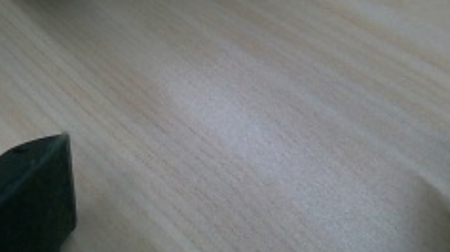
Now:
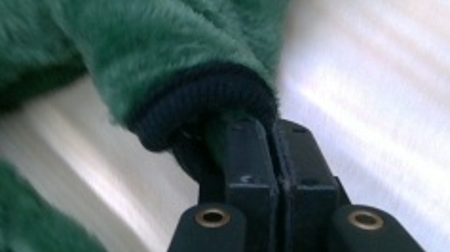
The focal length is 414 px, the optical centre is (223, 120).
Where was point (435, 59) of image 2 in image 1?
out of view
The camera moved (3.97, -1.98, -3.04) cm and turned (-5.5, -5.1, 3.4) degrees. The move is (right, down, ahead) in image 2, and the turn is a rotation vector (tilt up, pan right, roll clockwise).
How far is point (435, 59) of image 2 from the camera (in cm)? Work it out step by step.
In image 1: out of view, so can't triangulate
Estimated depth ≈ 14.0 cm
